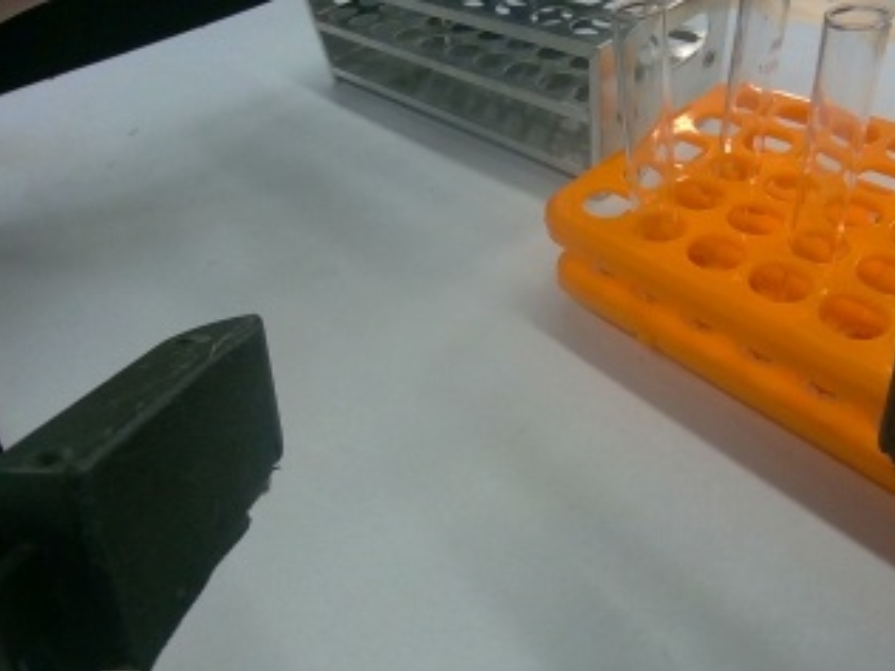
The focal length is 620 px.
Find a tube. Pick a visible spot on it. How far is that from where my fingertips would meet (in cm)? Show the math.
Where the fingertips would meet: pixel (583, 375), depth ≈ 11.2 cm
Tube: pixel (853, 41), depth ≈ 14.6 cm
Ahead = object depth − fingertip depth = 14.6 − 11.2 = 3.4 cm
Right of the fingertips ≈ 6.7 cm
Down from the fingertips ≈ -7.8 cm
Total distance = √(ahead² + right² + down²) = √(3.4² + 6.7² + (-7.8)²) = 10.8 cm
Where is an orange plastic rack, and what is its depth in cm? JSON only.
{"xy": [780, 324], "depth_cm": 17.2}
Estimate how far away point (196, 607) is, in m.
0.18
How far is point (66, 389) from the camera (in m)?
0.25
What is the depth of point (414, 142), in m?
0.36
